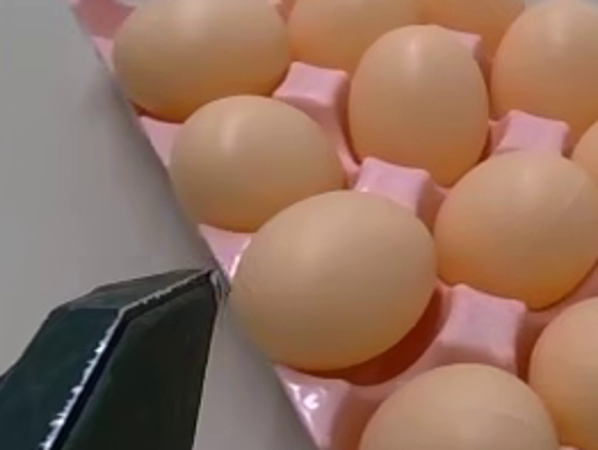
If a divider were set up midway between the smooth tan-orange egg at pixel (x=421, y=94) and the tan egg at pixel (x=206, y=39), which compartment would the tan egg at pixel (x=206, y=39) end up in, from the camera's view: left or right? Left.
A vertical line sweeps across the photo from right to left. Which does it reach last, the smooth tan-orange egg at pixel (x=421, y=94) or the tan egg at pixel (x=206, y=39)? The tan egg.
